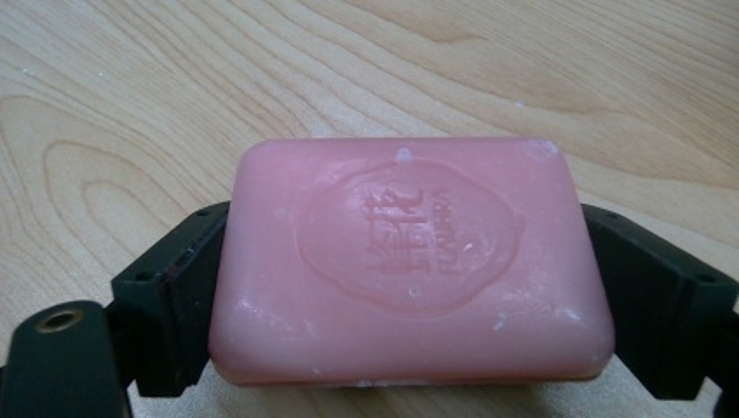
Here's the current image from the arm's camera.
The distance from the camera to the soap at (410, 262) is 6.8 cm.
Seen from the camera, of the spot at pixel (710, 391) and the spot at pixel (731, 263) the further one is the spot at pixel (731, 263).
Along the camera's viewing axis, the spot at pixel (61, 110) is 12.5 cm out.
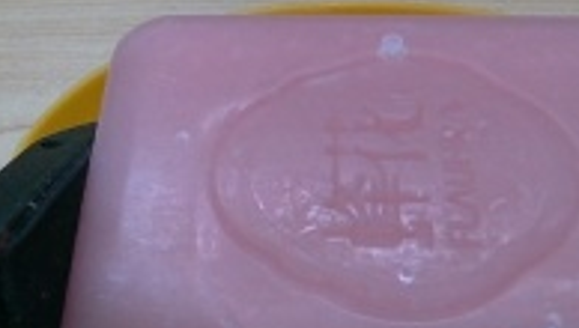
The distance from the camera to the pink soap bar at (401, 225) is 6.9 cm.
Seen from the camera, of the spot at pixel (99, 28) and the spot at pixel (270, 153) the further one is the spot at pixel (99, 28).
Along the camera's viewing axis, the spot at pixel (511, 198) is 6.9 cm out.
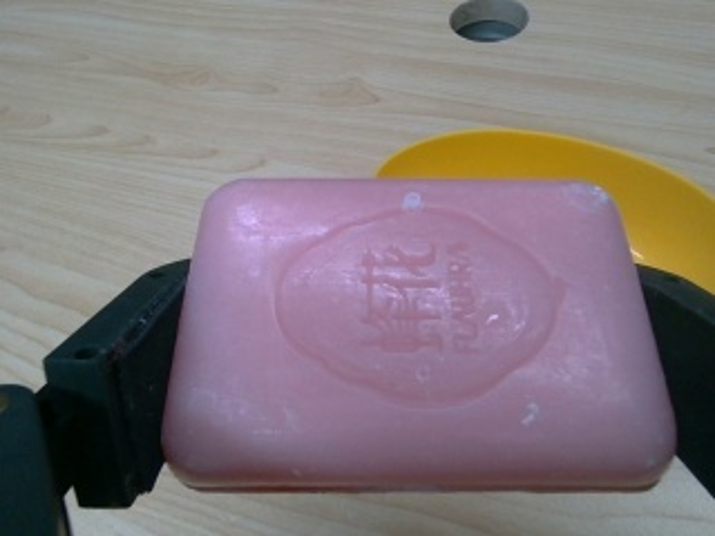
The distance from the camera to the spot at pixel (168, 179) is 27.8 cm.
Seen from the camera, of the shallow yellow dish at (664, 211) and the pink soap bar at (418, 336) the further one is the shallow yellow dish.
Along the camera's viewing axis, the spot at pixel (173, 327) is 7.8 cm out.
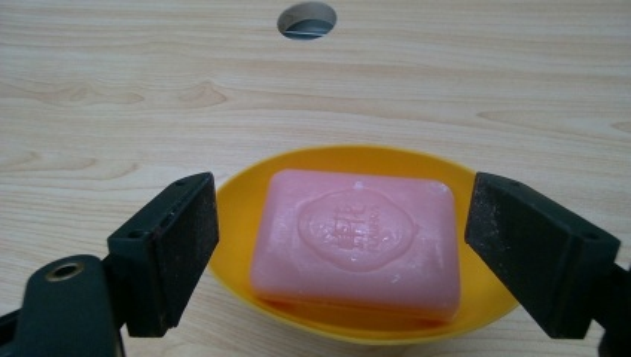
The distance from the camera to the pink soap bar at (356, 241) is 12.1 cm.
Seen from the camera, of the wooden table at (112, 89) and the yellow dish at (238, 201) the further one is the wooden table.
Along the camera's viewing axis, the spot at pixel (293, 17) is 27.9 cm out.
